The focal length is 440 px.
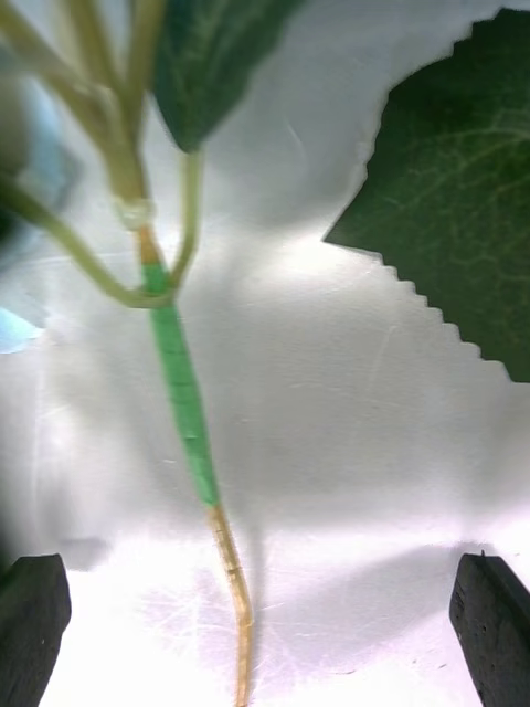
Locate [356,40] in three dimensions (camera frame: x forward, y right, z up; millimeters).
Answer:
(73, 16, 54)

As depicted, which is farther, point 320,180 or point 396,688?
point 396,688

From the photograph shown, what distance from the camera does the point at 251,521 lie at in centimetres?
10.6

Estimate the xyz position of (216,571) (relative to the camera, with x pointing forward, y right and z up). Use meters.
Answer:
(0.111, -0.012, -0.056)

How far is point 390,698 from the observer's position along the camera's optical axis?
0.125 m

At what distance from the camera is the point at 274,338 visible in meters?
0.091

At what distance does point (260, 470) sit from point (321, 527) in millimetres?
22

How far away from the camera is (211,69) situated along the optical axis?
0.074 metres

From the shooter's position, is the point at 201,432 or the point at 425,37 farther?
the point at 201,432

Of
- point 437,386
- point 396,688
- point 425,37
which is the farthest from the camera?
point 396,688

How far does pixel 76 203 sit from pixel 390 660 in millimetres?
140

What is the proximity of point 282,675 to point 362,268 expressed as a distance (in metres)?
0.116

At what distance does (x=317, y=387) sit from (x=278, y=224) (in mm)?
35

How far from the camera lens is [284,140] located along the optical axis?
0.258ft

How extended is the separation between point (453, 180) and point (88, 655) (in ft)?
0.485

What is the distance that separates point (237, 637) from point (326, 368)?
8.2 cm

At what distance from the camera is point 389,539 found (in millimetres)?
107

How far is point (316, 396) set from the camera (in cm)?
9.5

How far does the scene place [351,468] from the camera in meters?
0.100

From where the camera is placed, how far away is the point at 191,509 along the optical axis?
0.344 ft

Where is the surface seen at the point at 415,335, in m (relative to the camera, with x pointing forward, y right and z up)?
(0.090, 0.032, 0.004)

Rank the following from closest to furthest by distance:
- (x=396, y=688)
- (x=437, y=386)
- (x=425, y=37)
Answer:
(x=425, y=37)
(x=437, y=386)
(x=396, y=688)

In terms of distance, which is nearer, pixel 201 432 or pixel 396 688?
pixel 201 432
